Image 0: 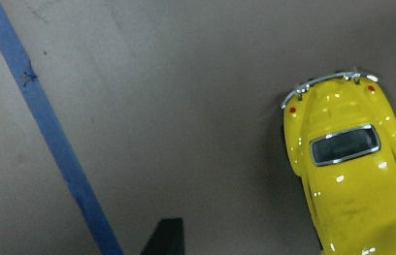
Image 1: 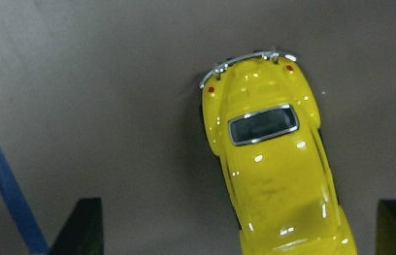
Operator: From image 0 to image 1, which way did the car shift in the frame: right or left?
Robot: left
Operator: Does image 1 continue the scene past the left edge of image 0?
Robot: no
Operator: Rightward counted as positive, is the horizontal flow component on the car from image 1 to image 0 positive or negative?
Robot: positive
